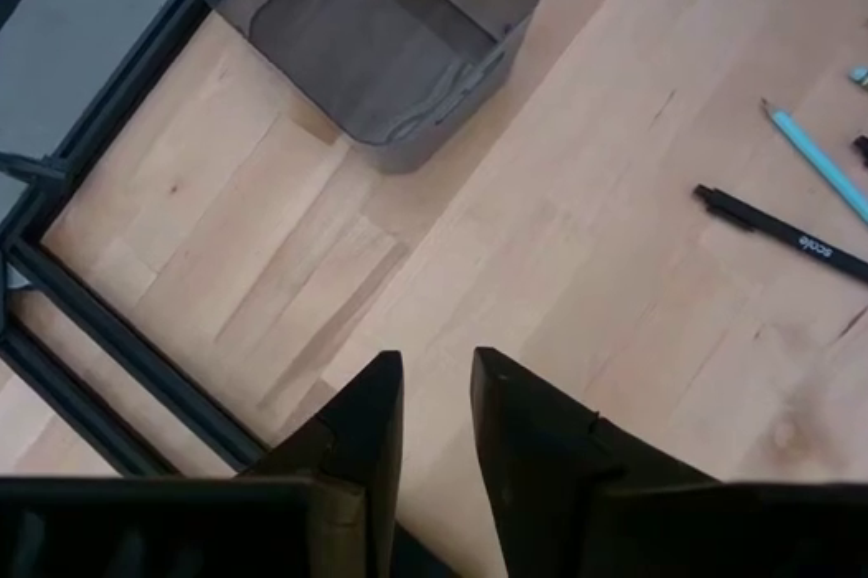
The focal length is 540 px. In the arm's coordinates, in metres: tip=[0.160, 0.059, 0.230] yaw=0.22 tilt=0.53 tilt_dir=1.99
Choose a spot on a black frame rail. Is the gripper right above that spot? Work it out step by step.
Black frame rail: pixel (12, 265)
Spot straight below the gripper: (439, 377)
Gap right in the image ~ -0.307 m
Gap up in the image ~ 0.081 m
Image right, in the arm's axes = (cos(yaw), sin(yaw)) = (cos(0.22), sin(0.22)) = (0.976, 0.218)
Image up, in the arm's axes = (-sin(yaw), cos(yaw)) = (-0.218, 0.976)
Move = gap right * image right + gap up * image up = -0.307 * (0.976, 0.218) + 0.081 * (-0.218, 0.976) = (-0.317, 0.012) m
Goal = tip + move = (0.160, 0.059) + (-0.317, 0.012) = (-0.157, 0.071) m
Length of the move = sqrt((-0.317)**2 + 0.012**2) = 0.317 m
Lined up (within 0.02 m)? 0.317 >= 0.02, so no
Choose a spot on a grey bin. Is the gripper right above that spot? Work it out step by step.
Grey bin: pixel (396, 52)
Spot straight below the gripper: (439, 377)
Gap right in the image ~ -0.024 m
Gap up in the image ~ 0.227 m
Image right, in the arm's axes = (cos(yaw), sin(yaw)) = (cos(0.22), sin(0.22)) = (0.976, 0.218)
Image up, in the arm's axes = (-sin(yaw), cos(yaw)) = (-0.218, 0.976)
Move = gap right * image right + gap up * image up = -0.024 * (0.976, 0.218) + 0.227 * (-0.218, 0.976) = (-0.073, 0.216) m
Goal = tip + move = (0.160, 0.059) + (-0.073, 0.216) = (0.087, 0.275) m
Length of the move = sqrt((-0.073)**2 + 0.216**2) = 0.228 m
Lined up (within 0.02 m)? 0.228 >= 0.02, so no
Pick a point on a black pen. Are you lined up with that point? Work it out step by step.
Black pen: pixel (726, 207)
Spot straight below the gripper: (439, 377)
Gap right in the image ~ 0.178 m
Gap up in the image ~ 0.101 m
Image right, in the arm's axes = (cos(yaw), sin(yaw)) = (cos(0.22), sin(0.22)) = (0.976, 0.218)
Image up, in the arm's axes = (-sin(yaw), cos(yaw)) = (-0.218, 0.976)
Move = gap right * image right + gap up * image up = 0.178 * (0.976, 0.218) + 0.101 * (-0.218, 0.976) = (0.152, 0.137) m
Goal = tip + move = (0.160, 0.059) + (0.152, 0.137) = (0.312, 0.196) m
Length of the move = sqrt(0.152**2 + 0.137**2) = 0.205 m
Lined up (within 0.02 m)? 0.205 >= 0.02, so no
